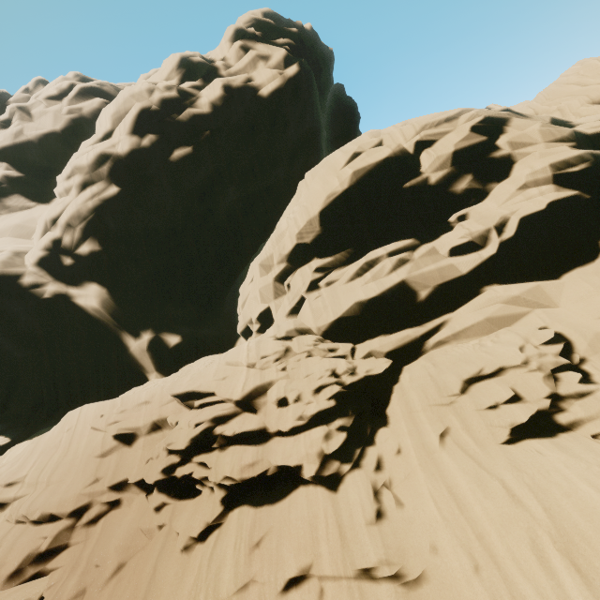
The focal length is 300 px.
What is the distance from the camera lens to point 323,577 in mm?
6879

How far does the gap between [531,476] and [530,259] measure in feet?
29.9

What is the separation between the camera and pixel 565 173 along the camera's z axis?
40.7ft

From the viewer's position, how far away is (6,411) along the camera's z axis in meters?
21.4

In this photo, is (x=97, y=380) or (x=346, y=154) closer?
(x=346, y=154)

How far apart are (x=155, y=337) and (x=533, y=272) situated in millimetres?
22942

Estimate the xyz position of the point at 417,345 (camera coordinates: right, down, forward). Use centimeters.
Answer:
(473, 183, 1206)

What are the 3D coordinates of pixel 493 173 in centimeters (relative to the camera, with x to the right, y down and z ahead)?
(906, -590, 1405)

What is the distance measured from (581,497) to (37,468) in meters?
19.2

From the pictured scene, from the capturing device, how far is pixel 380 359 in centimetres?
1198

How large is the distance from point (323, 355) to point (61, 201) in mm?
28356

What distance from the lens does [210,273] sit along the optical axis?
27750 millimetres

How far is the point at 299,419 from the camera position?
976cm

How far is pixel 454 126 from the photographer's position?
14.9 meters

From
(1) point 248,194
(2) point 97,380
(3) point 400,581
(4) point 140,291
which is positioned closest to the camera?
(3) point 400,581

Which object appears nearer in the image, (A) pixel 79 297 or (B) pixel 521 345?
(B) pixel 521 345

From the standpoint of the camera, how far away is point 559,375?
9141 mm

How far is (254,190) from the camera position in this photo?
97.0 feet

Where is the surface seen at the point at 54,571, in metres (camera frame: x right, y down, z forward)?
(-8.29, 9.18, 10.15)

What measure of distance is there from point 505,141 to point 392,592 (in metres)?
17.3

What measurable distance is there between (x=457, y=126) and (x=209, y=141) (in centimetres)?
2060

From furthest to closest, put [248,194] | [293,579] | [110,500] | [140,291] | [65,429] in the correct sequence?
[248,194] → [140,291] → [65,429] → [110,500] → [293,579]

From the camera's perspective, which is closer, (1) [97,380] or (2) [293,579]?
(2) [293,579]
